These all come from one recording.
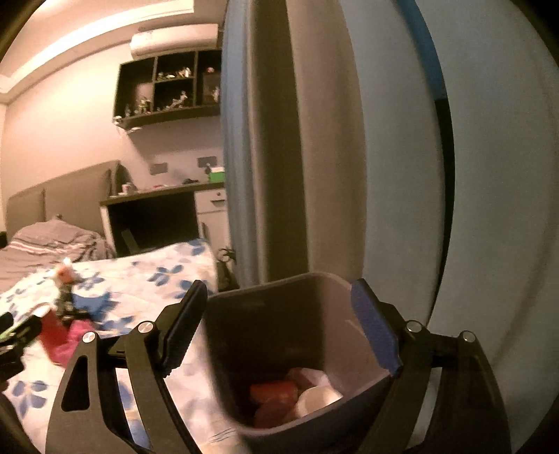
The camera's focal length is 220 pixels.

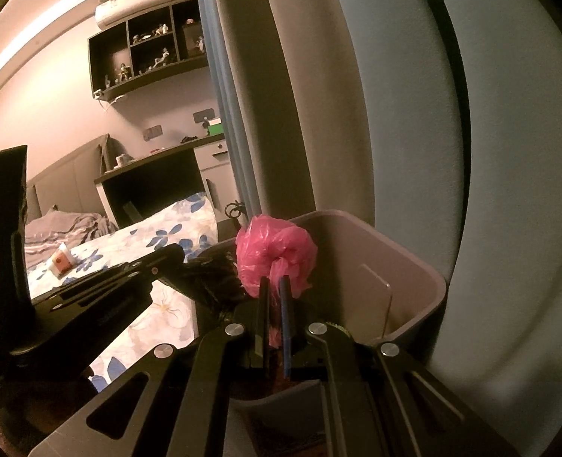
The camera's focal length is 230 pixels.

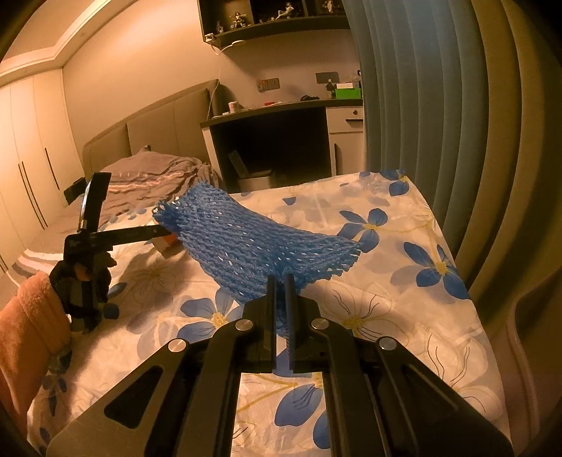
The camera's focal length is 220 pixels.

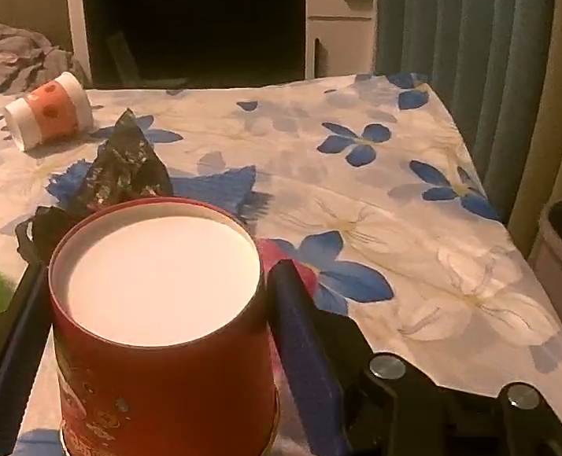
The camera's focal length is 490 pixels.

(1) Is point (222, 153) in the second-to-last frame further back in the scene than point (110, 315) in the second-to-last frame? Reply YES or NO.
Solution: YES
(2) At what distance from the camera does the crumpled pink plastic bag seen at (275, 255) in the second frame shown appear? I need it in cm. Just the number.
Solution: 15.0
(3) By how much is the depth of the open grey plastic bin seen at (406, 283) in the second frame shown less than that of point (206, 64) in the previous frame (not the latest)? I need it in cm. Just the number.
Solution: 112.0
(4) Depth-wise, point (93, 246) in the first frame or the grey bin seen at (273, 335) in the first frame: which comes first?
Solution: grey bin seen at (273, 335) in the first frame
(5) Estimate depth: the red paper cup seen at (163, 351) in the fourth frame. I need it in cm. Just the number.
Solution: 10.2
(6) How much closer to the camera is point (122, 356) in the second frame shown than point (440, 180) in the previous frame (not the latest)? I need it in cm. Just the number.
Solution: 19.2
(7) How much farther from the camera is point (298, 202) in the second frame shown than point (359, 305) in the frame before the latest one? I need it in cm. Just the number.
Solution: 22.3
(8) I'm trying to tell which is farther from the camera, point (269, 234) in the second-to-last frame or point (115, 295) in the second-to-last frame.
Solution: point (115, 295) in the second-to-last frame
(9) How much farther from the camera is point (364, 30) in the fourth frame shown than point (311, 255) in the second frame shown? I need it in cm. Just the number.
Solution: 120.5
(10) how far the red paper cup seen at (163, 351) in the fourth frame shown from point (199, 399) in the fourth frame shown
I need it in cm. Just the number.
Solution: 1.8
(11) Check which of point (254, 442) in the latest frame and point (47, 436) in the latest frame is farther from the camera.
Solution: point (47, 436) in the latest frame
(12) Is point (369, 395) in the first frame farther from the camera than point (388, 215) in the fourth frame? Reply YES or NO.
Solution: NO
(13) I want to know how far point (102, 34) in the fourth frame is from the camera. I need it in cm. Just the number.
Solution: 145.9
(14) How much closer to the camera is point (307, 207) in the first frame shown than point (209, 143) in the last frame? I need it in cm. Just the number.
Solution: 10.8
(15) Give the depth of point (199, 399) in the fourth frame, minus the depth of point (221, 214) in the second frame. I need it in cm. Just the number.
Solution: -141.8
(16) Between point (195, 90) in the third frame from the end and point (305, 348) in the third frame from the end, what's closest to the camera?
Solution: point (305, 348) in the third frame from the end
